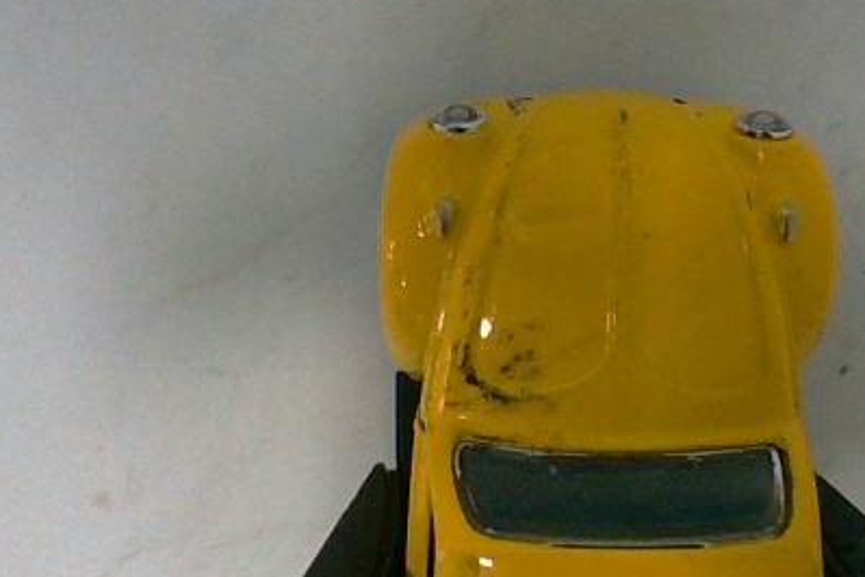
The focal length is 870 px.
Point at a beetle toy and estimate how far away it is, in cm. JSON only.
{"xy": [610, 411], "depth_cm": 7.7}
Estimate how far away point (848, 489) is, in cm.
11.5
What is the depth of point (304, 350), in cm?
10.6
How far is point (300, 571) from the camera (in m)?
0.08
